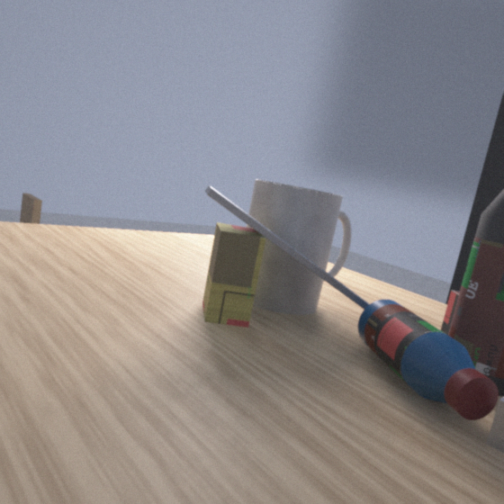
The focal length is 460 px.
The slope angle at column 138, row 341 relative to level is 0 degrees.
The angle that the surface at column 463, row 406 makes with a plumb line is 0 degrees.
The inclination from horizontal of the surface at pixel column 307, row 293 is 89 degrees.
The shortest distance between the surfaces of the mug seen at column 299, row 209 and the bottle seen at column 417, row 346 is 3.1 in.
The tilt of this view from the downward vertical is 80 degrees.
